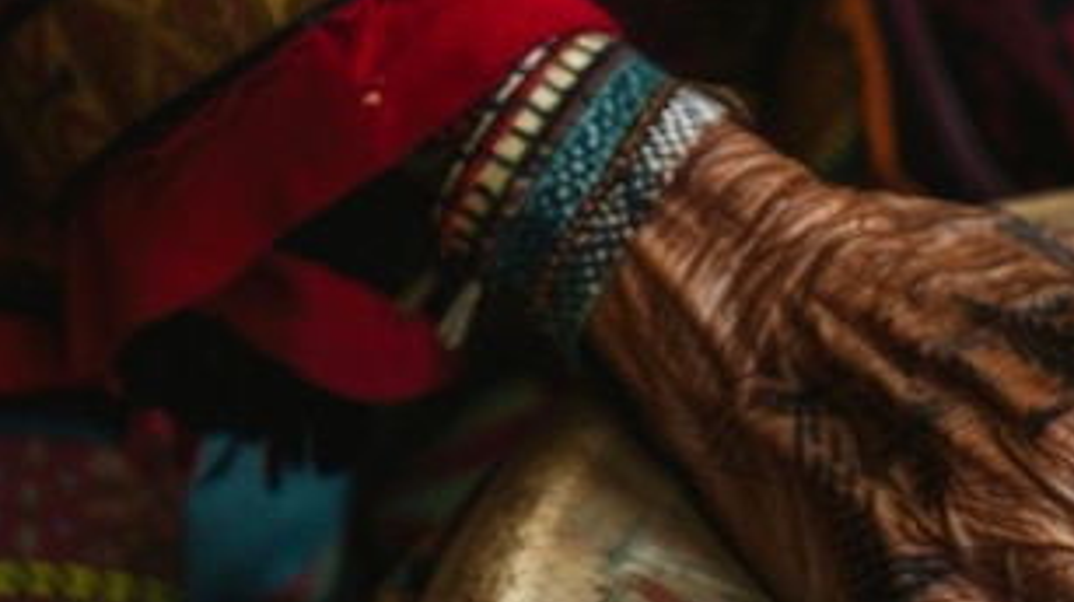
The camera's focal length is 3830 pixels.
From the viewpoint of this photo, the beaded bracelet at (550,187) is 0.70 meters away.
Along the optical axis, the surface at (1023,78) is offset behind the red fabric cuff at (306,169) by 0.17 meters.
The estimated distance from the red fabric cuff at (306,169) to the beaded bracelet at (550,187) is 0.04 meters.
In the real scene, the surface at (498,99) and the surface at (781,509) are separated by 0.09 meters, point to point.
The picture puts the surface at (250,162) at a depth of 0.70 meters.
The depth of the surface at (781,509) is 0.68 meters.
Seen from the camera, the surface at (498,99) lies at a depth of 0.69 meters.
A string stretched from the surface at (250,162) to the surface at (1023,78) would measure 0.23 meters.
